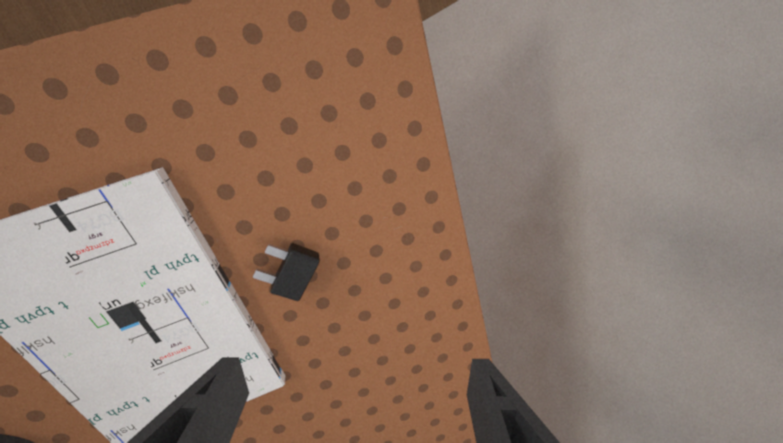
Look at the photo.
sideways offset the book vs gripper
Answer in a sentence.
The lateral shift required before the jaws line up with the book is 0.175 metres left.
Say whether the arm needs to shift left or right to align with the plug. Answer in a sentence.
To grasp the plug, the jaws have to slide left.
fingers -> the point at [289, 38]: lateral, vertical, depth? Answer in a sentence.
The fingertips will meet the point at [289, 38] after a gripper-frame move of 0.055 metres left, 0.090 metres up and 0.174 metres forward.
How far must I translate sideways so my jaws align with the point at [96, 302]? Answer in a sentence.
Compared with the fingertips, the point at [96, 302] sits off to the side by 0.189 metres left.
